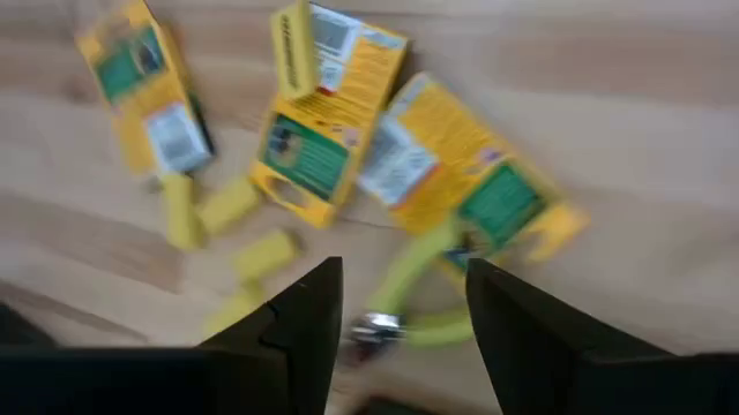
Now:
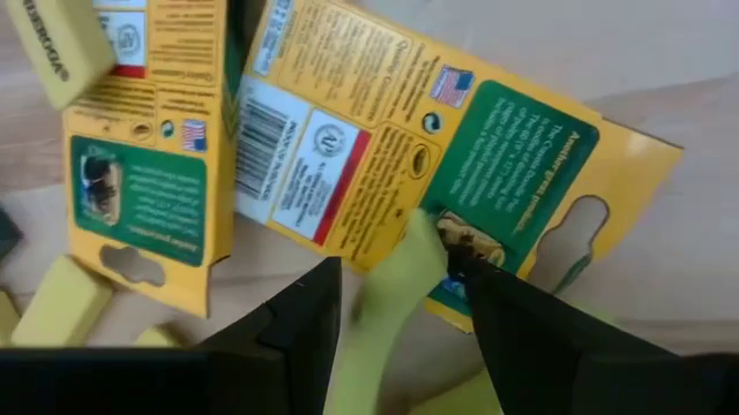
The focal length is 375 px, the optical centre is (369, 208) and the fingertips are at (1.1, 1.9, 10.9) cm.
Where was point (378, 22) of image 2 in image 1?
[463, 111]
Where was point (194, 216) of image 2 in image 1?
[334, 176]
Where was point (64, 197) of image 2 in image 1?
[255, 142]
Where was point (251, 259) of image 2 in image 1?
[350, 209]
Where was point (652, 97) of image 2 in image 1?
[585, 190]
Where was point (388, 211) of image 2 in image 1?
[436, 206]
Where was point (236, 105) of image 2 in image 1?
[376, 128]
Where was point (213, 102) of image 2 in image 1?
[366, 123]
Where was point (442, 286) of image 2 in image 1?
[453, 254]
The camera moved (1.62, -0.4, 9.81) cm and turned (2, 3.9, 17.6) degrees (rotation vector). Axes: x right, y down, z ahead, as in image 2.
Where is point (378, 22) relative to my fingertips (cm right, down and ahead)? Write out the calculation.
Same point in image 1: (463, 111)
Lens distortion: small
Corrected for the turn = (463, 111) rotated by (-2, -3.9, -17.6) degrees = (405, 106)
Parallax in y = 106 - 22 = 84 px
Pixels from centre = 106 - 208 = -102 px
Depth = (focal length · move down - pixels from centre · move ahead) / parallax = (375 · (-0.4) - (-102) · 9.81) / 84 = (-150 - (-1000.62)) / 84 = 850.62 / 84 = 10.1 cm
Right of the camera = (x - centre x) · depth / focal length = (378 - 369) · 10.1 / 375 = 0.2 cm
Down from the camera = (y - centre y) · depth / focal length = (22 - 208) · 10.1 / 375 = -5.0 cm
From the fingertips = (right, down, depth) - fingertips = (0.2, -5.0, 10.1) - (1.1, 1.9, 10.9) = (-0.9, -6.9, -0.8) cm
Between the fingers? no
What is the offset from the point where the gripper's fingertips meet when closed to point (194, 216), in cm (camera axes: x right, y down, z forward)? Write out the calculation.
Same point in image 1: (334, 176)
Lens distortion: small
Corrected for the turn = (334, 176) rotated by (-2, -3.9, -17.6) degrees = (302, 205)
Parallax in x = 302 - 194 = 108 px
Pixels from centre = 302 - 369 = -67 px
Depth = (focal length · move right - pixels from centre · move ahead) / parallax = (375 · 1.62 - (-67) · 9.81) / 108 = (607.5 - (-657.27)) / 108 = 1264.77 / 108 = 11.7 cm
Right of the camera = (x - centre x) · depth / focal length = (194 - 369) · 11.7 / 375 = -5.5 cm
Down from the camera = (y - centre y) · depth / focal length = (216 - 208) · 11.7 / 375 = 0.2 cm
From the fingertips = (right, down, depth) - fingertips = (-5.5, 0.2, 11.7) - (1.1, 1.9, 10.9) = (-6.6, -1.7, 0.8) cm
Between the fingers? no
